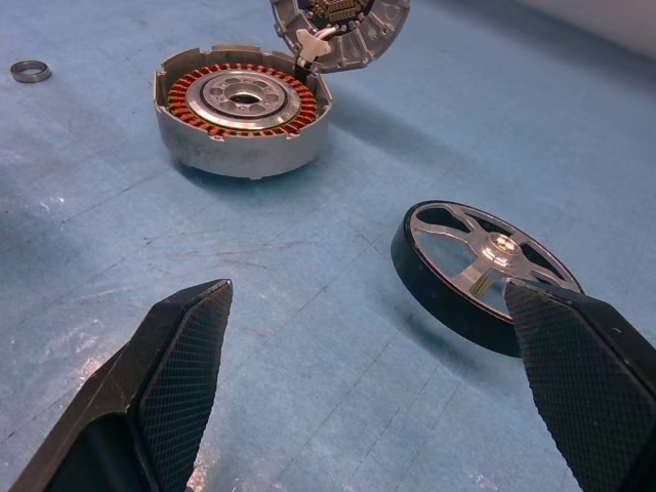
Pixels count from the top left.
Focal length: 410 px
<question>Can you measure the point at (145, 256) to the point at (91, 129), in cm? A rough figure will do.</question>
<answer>Measured point to point, the point at (145, 256) and the point at (91, 129) are 10 centimetres apart.</answer>
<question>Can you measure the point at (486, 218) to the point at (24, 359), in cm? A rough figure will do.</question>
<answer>Measured point to point, the point at (486, 218) and the point at (24, 359) are 21 centimetres apart.</answer>
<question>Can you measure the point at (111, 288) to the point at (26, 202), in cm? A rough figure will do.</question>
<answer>Measured point to point, the point at (111, 288) and the point at (26, 202) are 7 centimetres apart.</answer>
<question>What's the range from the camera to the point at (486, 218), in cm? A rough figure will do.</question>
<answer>The depth of the point at (486, 218) is 21 centimetres.</answer>
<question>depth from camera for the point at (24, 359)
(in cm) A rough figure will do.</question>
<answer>The distance between the camera and the point at (24, 359) comes out to 15 centimetres.</answer>
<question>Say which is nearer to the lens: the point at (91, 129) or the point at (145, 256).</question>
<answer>Between the point at (145, 256) and the point at (91, 129), the nearer to the camera turns out to be the point at (145, 256).</answer>
